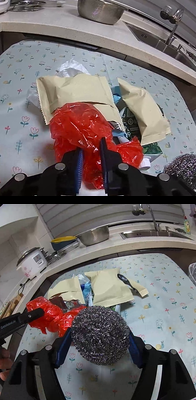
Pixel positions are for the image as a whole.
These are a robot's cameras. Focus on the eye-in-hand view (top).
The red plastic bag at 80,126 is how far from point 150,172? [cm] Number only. 18.8
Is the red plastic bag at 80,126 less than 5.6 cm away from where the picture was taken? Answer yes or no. no
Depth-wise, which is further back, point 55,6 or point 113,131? point 55,6
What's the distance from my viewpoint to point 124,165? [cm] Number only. 7.8
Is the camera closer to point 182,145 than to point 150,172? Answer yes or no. no
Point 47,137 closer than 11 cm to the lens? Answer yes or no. no
